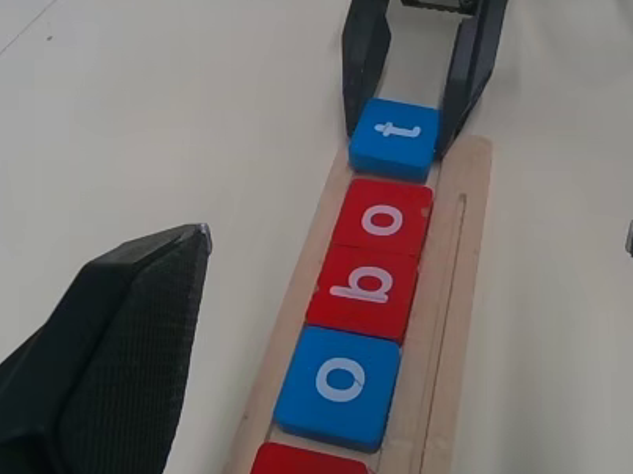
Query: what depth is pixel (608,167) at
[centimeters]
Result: 22.5 centimeters.
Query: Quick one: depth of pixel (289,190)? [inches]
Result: 9.6 inches.
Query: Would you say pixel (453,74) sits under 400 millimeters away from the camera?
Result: Yes.
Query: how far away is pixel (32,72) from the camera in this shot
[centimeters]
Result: 32.0 centimeters.
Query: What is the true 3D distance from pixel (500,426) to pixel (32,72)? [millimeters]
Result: 280 millimeters.
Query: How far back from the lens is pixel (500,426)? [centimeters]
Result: 17.6 centimeters.
